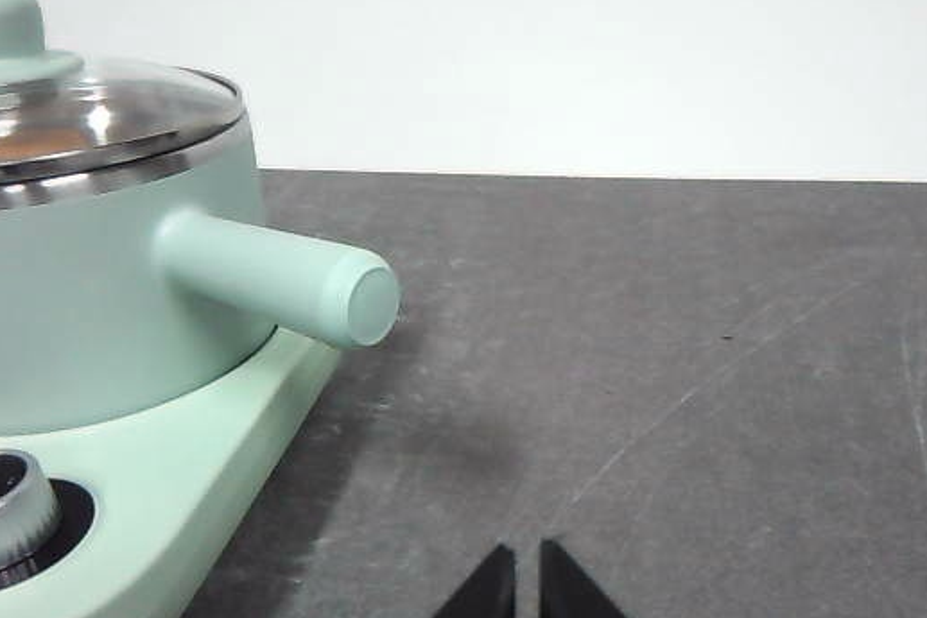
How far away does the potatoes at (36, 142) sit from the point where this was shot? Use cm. roughly 25.1cm
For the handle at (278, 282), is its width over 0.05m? nope
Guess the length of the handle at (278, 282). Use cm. roughly 8.9cm
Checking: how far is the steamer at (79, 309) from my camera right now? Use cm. roughly 26.8cm
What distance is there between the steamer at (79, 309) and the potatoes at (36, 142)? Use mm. roughly 53mm
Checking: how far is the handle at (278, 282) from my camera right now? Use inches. roughly 9.8in
